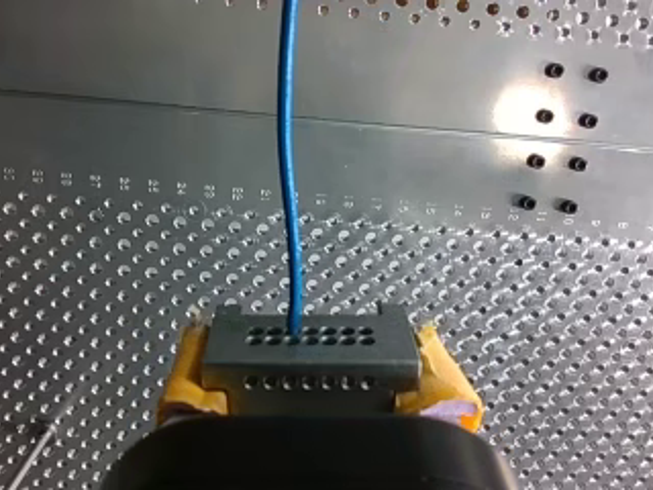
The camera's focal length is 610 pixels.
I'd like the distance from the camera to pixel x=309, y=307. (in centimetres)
46.5 centimeters
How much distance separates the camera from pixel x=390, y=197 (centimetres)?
44.3 centimeters
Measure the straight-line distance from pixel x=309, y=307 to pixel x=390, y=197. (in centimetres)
10.3 centimeters
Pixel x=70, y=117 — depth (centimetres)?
41.7 centimeters
